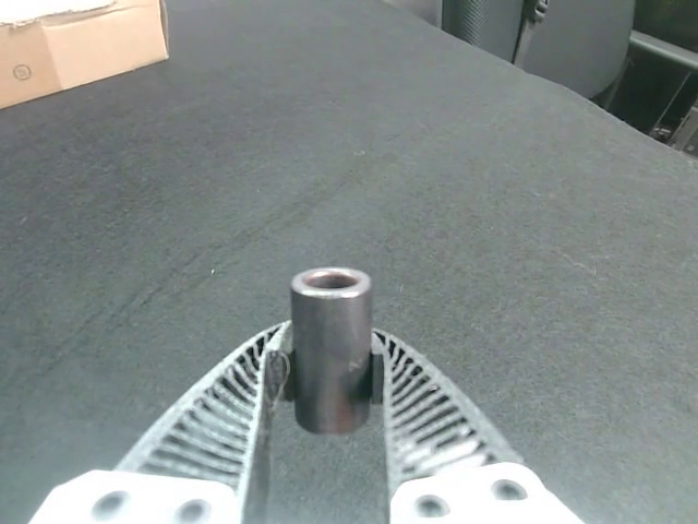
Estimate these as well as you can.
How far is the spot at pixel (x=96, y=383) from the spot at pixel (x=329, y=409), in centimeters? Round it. Just about 14 centimeters.
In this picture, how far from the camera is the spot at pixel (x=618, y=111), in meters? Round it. The camera is 0.99 meters from the spot at pixel (x=618, y=111).
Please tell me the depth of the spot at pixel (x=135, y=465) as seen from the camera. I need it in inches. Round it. 3 inches.
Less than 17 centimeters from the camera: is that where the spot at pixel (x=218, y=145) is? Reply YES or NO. NO
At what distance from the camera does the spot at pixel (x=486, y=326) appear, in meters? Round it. It's 0.25 meters away.
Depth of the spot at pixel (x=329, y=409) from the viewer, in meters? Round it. Around 0.12 meters.
